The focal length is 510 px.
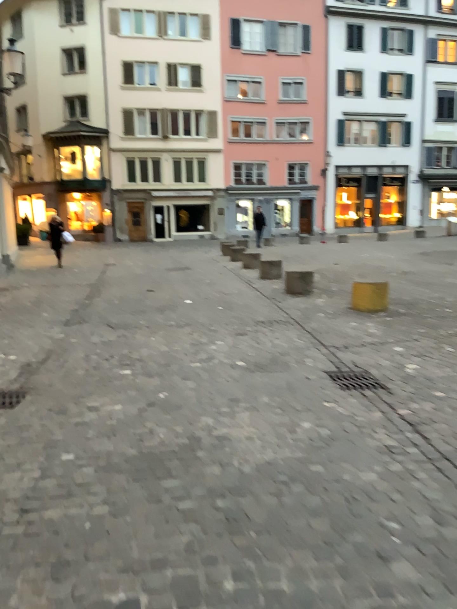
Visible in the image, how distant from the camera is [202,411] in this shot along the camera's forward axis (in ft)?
11.8

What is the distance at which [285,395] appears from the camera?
396 centimetres

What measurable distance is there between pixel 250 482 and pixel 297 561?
638 mm

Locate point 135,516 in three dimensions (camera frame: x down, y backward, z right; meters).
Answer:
(0.99, -2.31, -0.42)

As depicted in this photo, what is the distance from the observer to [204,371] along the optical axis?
181 inches

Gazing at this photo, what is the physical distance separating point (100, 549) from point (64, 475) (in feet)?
2.47

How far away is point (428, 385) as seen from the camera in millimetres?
4137

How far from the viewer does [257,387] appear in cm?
414

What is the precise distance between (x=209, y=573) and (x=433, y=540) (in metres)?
0.94

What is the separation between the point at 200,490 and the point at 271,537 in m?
0.52

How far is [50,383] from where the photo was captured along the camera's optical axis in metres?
4.47

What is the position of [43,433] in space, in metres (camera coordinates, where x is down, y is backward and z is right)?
(0.89, -3.35, -1.22)

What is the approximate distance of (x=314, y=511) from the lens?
2309 millimetres

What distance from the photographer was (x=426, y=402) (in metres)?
3.77

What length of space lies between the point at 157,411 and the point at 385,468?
1.63 m

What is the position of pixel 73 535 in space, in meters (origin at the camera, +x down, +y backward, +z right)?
(1.02, -2.19, -0.66)

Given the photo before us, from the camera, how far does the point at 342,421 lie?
11.2ft
